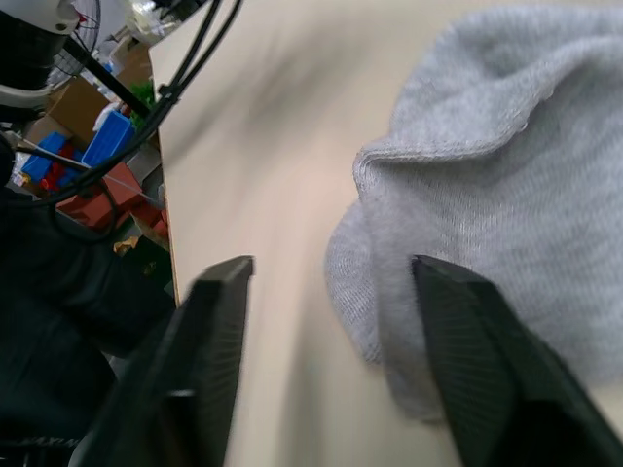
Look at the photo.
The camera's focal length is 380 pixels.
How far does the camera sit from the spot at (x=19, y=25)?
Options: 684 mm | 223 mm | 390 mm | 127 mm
223 mm
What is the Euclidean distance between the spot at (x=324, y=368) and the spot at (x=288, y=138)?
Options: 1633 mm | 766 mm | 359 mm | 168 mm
168 mm
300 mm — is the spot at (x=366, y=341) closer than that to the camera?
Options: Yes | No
Yes
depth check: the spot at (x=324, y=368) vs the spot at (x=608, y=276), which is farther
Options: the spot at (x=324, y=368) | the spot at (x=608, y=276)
the spot at (x=324, y=368)
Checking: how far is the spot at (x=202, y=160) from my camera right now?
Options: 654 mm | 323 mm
323 mm
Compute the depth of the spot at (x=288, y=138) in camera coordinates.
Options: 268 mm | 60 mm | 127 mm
268 mm
